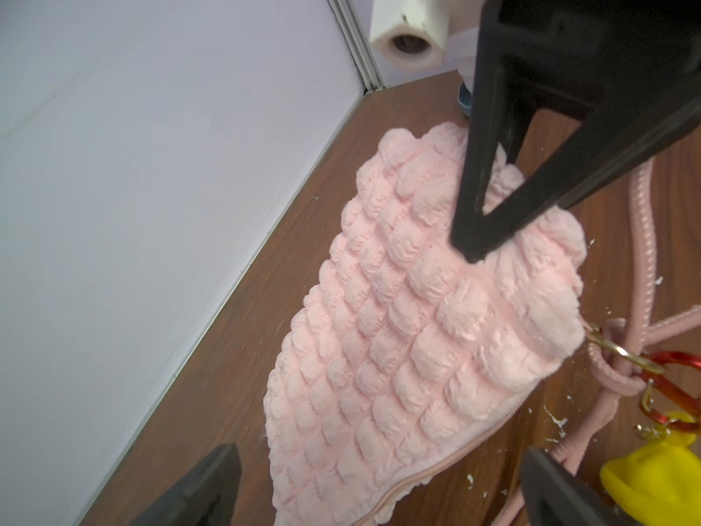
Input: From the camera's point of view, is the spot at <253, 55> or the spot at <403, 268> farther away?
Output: The spot at <253, 55>.
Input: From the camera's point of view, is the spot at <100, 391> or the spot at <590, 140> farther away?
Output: The spot at <100, 391>.
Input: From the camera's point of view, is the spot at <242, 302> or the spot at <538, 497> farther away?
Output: The spot at <242, 302>.
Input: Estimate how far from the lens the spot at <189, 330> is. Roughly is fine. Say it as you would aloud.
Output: Twenty inches.
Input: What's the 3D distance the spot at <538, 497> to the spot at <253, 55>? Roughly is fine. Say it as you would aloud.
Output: Twenty-six inches.
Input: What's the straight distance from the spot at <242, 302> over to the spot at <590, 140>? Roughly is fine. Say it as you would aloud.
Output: Nineteen inches.
